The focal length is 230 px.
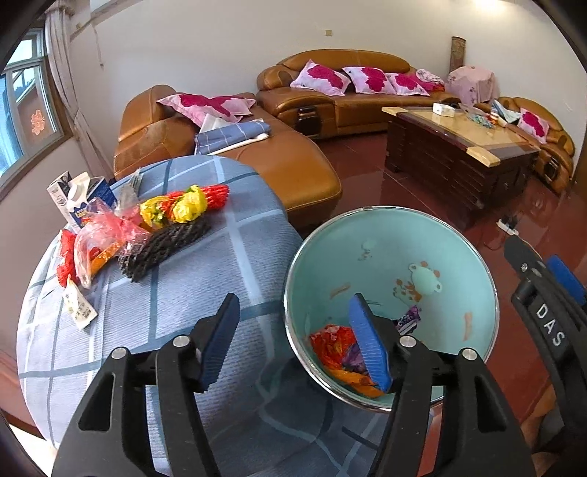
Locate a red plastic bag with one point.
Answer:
[103,235]

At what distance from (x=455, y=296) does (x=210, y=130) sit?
1.314 m

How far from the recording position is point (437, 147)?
930 mm

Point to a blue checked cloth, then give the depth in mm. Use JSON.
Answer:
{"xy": [205, 279], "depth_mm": 195}

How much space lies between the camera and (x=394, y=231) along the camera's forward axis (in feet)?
0.880

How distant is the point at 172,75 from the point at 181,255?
2473 mm

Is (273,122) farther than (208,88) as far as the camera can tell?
No

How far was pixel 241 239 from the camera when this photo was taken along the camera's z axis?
0.730 feet

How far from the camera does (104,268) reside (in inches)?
9.16

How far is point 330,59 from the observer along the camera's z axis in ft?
5.818

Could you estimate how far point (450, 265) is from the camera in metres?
0.229

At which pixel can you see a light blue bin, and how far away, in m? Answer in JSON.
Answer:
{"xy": [433, 242], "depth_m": 0.244}

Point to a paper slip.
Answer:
[79, 304]

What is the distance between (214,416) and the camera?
11.3 centimetres

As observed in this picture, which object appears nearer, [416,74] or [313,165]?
[313,165]

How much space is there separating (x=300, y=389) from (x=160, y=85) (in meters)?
1.888

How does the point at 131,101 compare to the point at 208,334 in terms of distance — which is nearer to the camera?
the point at 208,334

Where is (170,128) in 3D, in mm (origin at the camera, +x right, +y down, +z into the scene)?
(-647, -591, 949)

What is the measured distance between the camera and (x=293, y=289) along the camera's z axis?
7.74 inches

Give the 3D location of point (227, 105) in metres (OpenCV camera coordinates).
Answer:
(-0.483, -0.994, 1.391)

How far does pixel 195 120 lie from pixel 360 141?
1.350 m
